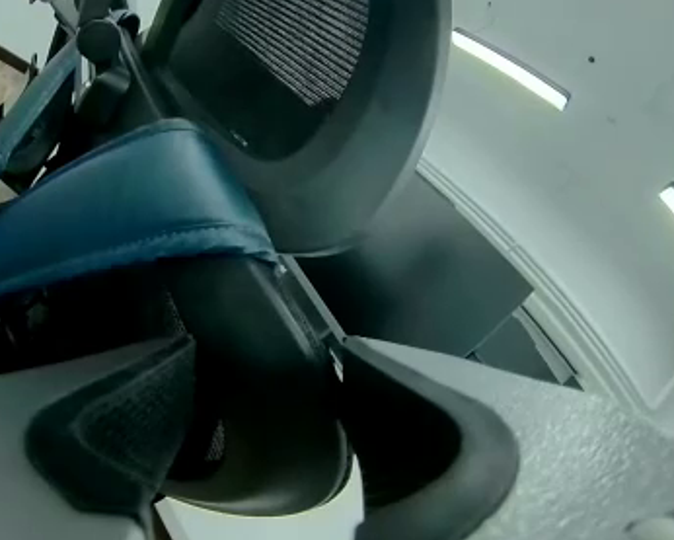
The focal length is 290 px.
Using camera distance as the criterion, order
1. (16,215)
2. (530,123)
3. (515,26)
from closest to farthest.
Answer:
(16,215) → (515,26) → (530,123)

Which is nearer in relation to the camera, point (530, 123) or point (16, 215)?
point (16, 215)

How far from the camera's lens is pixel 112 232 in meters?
0.09

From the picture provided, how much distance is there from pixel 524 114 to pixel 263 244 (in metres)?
3.69

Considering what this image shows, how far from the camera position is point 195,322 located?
0.10 m

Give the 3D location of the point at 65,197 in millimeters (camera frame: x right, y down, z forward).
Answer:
(-107, -23, 84)

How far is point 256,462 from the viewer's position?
101mm

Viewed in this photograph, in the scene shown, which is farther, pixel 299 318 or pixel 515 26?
pixel 515 26

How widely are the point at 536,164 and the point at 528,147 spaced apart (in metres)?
0.20

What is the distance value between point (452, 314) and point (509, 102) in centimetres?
338.5

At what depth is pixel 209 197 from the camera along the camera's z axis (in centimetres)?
9.3

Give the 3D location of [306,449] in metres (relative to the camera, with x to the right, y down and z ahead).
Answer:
(-0.008, 0.064, 0.102)

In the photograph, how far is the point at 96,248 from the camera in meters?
0.09

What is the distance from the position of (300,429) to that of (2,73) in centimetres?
271.2

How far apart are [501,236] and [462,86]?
1.75 metres

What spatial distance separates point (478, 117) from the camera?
301.0 cm

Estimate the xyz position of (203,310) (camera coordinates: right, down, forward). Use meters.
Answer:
(-0.044, 0.015, 0.095)

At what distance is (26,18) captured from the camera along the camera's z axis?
775mm

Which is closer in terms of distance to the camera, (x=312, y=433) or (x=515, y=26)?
(x=312, y=433)

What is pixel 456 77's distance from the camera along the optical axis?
298.9 centimetres

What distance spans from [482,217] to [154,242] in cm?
352.6

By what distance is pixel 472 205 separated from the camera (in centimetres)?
318.1

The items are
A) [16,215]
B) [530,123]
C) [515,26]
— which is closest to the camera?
[16,215]
